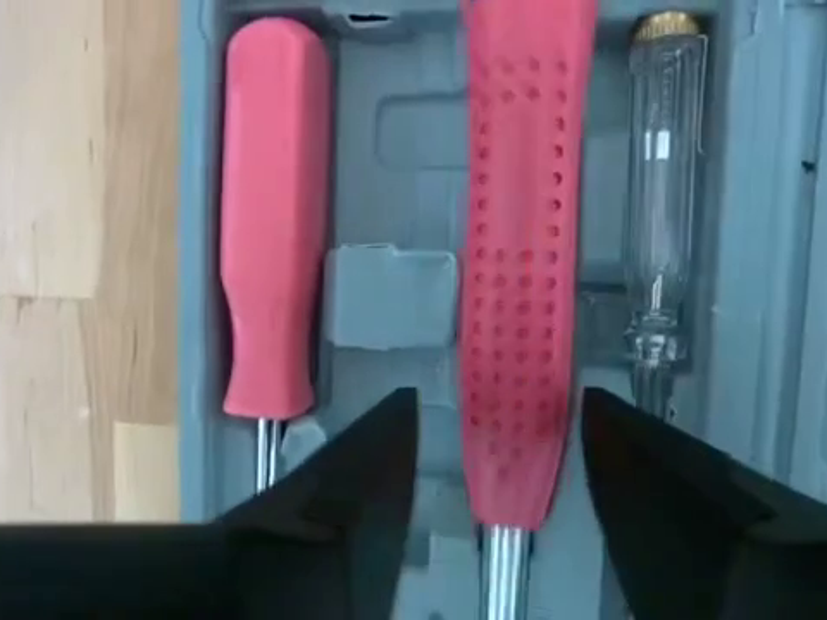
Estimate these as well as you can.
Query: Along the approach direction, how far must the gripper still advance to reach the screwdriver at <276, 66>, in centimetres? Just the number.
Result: 3.3
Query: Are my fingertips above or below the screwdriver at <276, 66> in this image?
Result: below
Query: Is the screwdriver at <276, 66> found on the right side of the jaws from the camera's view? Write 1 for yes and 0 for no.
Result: 0
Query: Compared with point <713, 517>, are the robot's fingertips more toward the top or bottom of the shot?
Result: top
